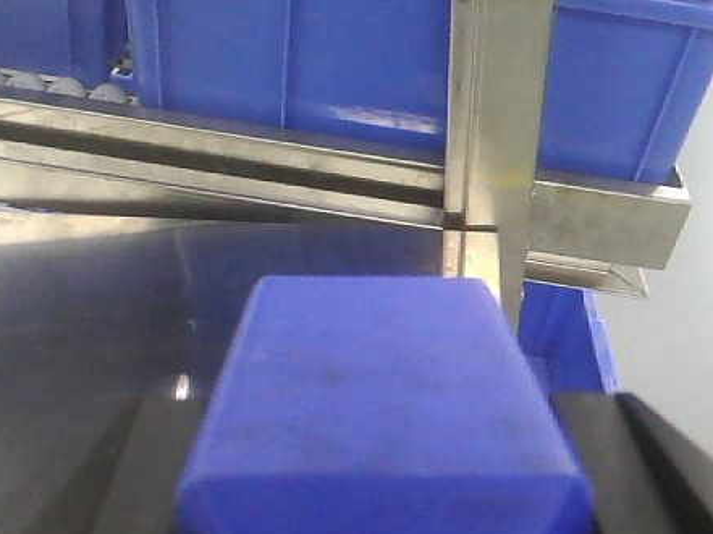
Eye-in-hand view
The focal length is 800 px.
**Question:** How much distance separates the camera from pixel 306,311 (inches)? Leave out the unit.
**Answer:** 4.5

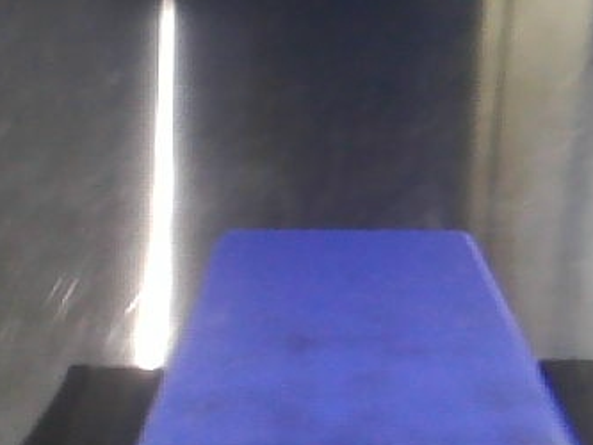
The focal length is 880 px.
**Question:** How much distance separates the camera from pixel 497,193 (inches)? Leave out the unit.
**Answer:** 11.0

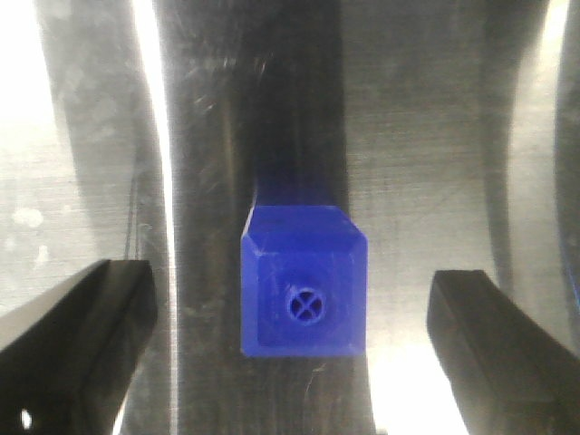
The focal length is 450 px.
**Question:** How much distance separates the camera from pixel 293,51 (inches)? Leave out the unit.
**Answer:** 8.6

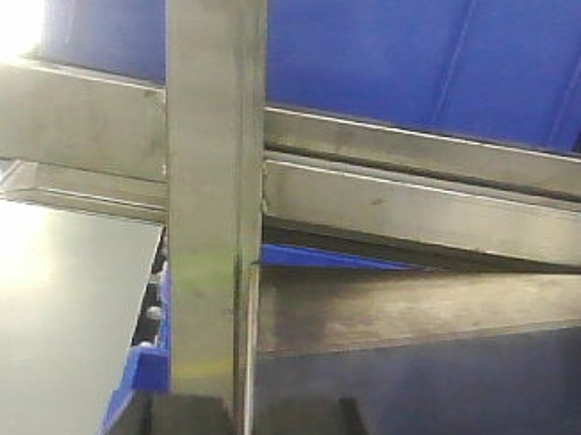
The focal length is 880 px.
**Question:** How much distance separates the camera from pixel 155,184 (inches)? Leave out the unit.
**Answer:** 24.9

